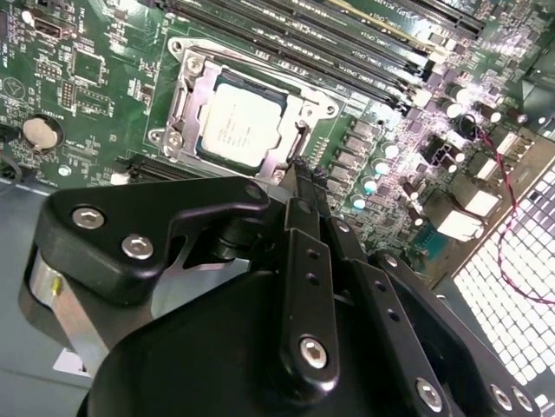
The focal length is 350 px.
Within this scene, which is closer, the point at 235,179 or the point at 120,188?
the point at 120,188

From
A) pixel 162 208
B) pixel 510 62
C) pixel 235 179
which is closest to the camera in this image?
pixel 162 208

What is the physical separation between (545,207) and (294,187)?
14.1 centimetres

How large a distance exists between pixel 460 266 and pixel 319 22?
172 millimetres

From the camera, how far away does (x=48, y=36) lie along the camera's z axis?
7.34 inches

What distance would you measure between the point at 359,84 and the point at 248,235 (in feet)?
0.429

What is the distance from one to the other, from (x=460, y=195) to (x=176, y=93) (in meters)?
0.184

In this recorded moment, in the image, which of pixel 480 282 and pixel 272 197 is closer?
pixel 272 197

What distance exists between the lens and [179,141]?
8.32 inches

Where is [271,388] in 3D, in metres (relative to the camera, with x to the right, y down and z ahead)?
(-0.001, 0.032, 0.061)

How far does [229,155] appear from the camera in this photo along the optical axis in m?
0.213

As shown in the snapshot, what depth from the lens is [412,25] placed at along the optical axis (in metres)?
0.180

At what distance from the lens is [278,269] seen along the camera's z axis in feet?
0.291

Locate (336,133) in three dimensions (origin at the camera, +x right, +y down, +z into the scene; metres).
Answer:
(0.037, -0.045, 0.213)

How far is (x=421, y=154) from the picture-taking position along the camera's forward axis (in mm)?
220

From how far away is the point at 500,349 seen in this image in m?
0.178

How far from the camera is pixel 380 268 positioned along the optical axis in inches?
4.40

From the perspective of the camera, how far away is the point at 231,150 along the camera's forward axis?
0.694ft

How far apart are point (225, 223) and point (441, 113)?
16.5 centimetres

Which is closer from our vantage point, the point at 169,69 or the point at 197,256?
the point at 197,256

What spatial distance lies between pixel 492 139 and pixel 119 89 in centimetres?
22.6

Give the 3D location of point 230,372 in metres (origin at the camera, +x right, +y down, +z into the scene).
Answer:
(-0.008, 0.029, 0.060)

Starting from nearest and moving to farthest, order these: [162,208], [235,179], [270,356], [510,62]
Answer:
[270,356]
[162,208]
[235,179]
[510,62]
